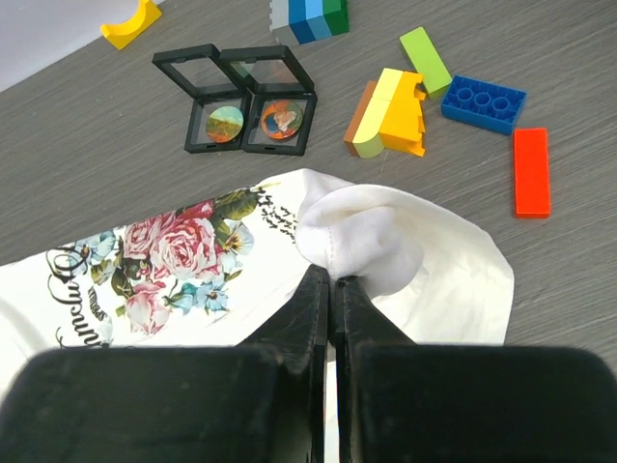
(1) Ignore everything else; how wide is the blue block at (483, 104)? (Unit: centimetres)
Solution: 3.8
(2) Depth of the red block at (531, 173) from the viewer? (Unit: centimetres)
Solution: 33.7
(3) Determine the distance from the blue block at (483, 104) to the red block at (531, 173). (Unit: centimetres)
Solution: 7.7
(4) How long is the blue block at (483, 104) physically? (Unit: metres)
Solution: 0.065
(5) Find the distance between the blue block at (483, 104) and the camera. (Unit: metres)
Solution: 0.366
